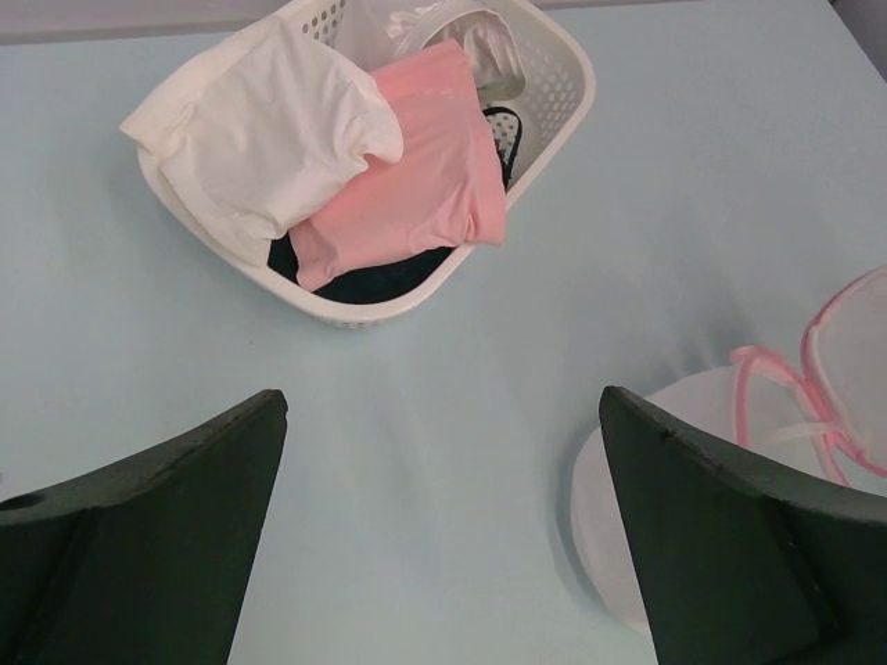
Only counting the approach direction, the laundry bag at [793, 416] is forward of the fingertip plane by 141 mm.
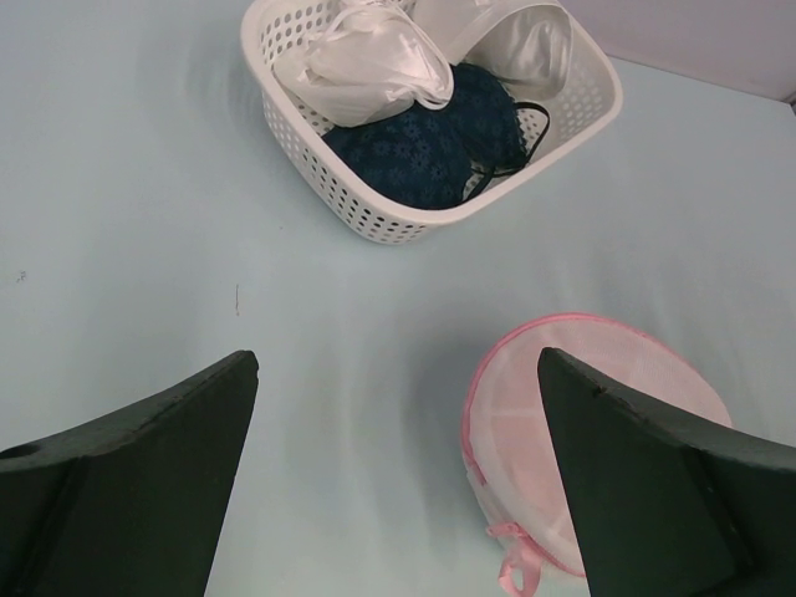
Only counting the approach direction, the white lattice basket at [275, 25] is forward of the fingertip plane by 326 mm.
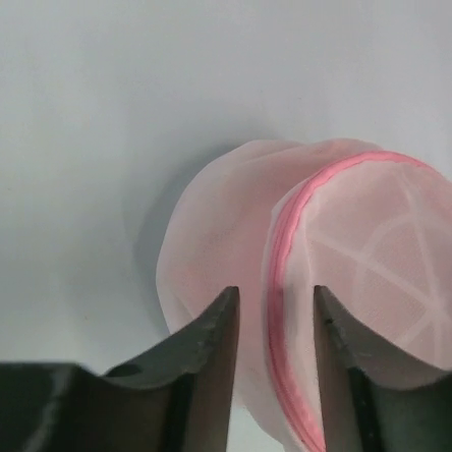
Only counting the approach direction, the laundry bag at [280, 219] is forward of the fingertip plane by 26 mm.
